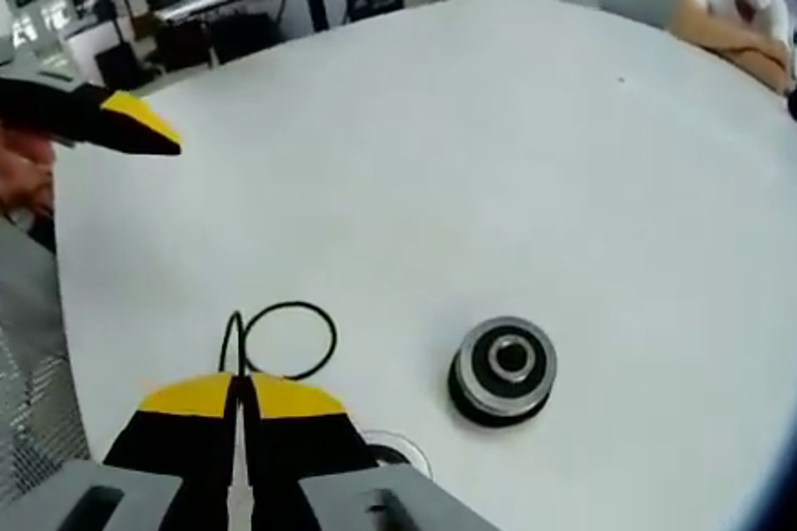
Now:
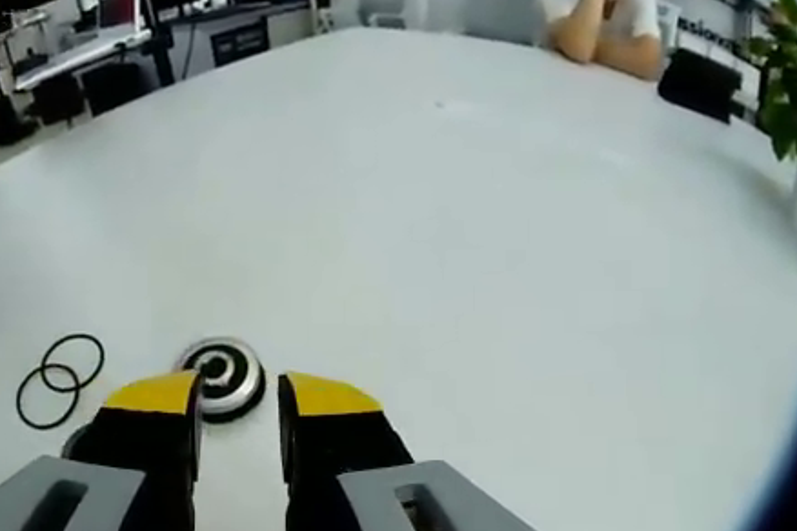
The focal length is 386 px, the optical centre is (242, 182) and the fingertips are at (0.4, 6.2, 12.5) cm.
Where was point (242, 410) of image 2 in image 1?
[534, 410]
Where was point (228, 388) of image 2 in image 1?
[526, 384]
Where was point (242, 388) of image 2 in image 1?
[542, 385]
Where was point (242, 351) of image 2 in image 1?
[538, 339]
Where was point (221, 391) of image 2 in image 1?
[515, 389]
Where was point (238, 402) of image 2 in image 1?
[533, 401]
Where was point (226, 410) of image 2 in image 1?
[519, 411]
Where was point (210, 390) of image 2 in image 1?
[499, 386]
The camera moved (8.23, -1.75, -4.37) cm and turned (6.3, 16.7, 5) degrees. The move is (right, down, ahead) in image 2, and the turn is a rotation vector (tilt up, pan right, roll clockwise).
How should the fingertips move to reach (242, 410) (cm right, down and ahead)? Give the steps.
Same point in image 1: (534, 410)
Lens distortion: too large to triangulate
Estimated depth ~ 15.4 cm
Right of the camera ~ 0.0 cm
Down from the camera ~ 10.4 cm
From the fingertips = (right, down, depth) - fingertips = (0.0, 10.4, 15.4) - (0.4, 6.2, 12.5) = (-0.4, 4.2, 2.9) cm
If I closed now, would that point be between the fingertips? no
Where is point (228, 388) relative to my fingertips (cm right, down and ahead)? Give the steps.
Same point in image 1: (526, 384)
Lens distortion: too large to triangulate
Estimated depth ~ 15.3 cm
Right of the camera ~ -0.6 cm
Down from the camera ~ 9.1 cm
From the fingertips = (right, down, depth) - fingertips = (-0.6, 9.1, 15.3) - (0.4, 6.2, 12.5) = (-1.0, 2.9, 2.8) cm
If I closed now, would that point be between the fingertips? no
